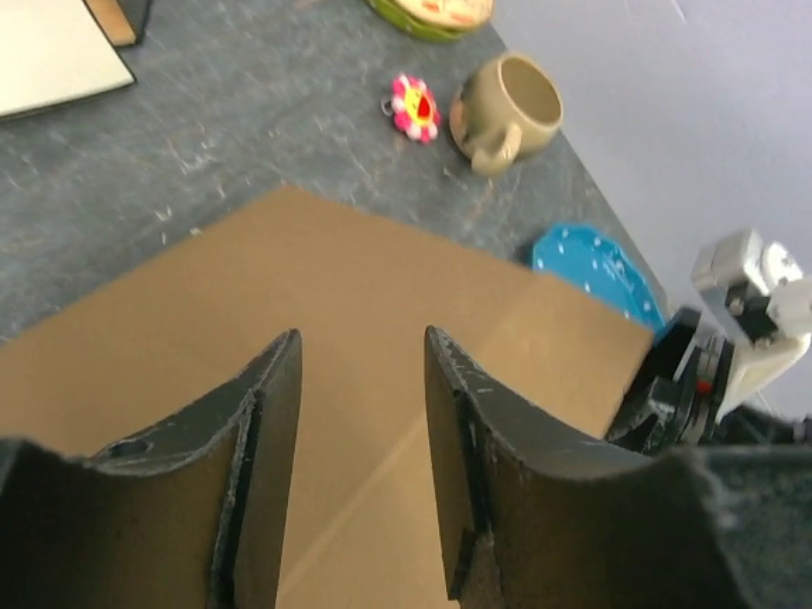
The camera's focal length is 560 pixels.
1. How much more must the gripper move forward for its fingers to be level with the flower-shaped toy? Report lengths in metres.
0.386 m in the pointing direction.
